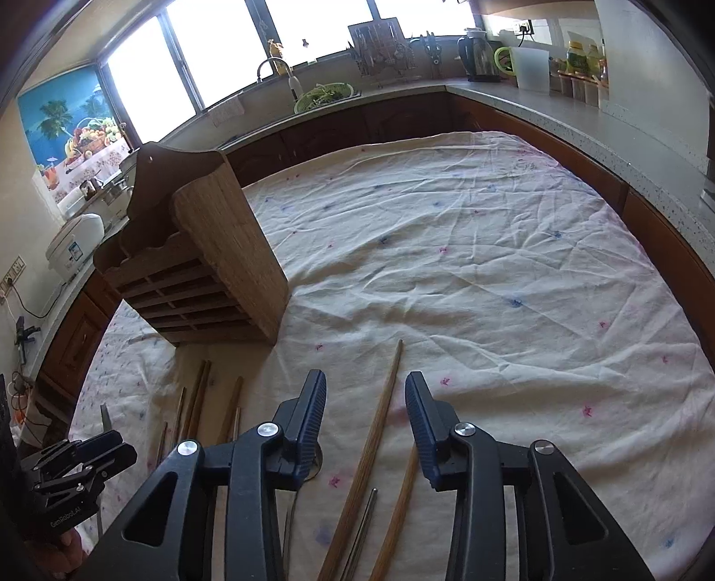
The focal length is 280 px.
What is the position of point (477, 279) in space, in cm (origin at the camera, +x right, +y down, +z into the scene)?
(8.9, -2.1, 20.0)

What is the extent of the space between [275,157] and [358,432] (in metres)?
1.201

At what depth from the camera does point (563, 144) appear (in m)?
0.309

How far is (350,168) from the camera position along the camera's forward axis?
1.278 feet

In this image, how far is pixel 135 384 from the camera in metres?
0.225

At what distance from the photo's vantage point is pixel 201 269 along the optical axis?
5.99 inches

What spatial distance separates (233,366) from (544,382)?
0.750 ft

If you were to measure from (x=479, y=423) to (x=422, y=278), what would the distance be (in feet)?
0.397

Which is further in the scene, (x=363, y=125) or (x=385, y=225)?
(x=363, y=125)

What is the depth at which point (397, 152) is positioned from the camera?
1.257ft

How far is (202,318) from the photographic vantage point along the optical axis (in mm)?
195

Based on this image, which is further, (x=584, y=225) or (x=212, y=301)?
(x=584, y=225)

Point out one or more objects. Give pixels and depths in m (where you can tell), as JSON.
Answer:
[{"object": "rack", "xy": [233, 254], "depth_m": 0.170}, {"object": "grey kitchen counter", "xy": [581, 129]}, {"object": "curved stick", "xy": [397, 513], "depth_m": 0.114}]

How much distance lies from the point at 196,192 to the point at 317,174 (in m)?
0.306

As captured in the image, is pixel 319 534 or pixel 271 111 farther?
pixel 271 111

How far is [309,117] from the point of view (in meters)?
0.905

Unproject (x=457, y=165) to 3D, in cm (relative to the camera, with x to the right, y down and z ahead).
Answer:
(13.2, -19.7, 33.2)

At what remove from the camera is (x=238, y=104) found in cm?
119.5
